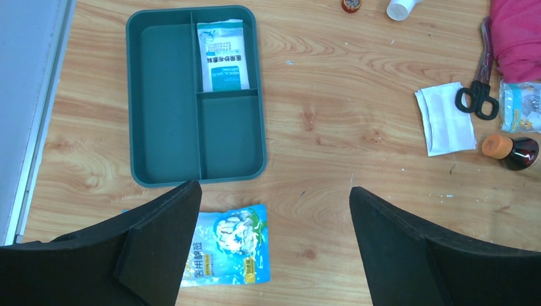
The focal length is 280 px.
Query: The brown bottle, the white packet at 220,34: which is nearer to the fingertips?
Result: white packet
